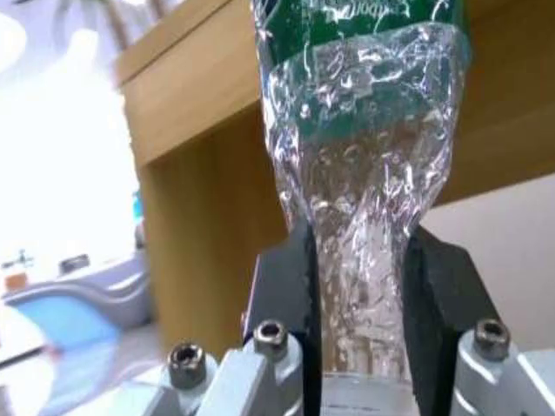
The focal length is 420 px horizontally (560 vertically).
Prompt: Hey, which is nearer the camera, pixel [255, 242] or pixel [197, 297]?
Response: pixel [197, 297]

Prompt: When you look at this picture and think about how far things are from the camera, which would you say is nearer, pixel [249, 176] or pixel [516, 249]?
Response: pixel [249, 176]

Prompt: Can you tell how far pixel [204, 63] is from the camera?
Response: 0.411 m

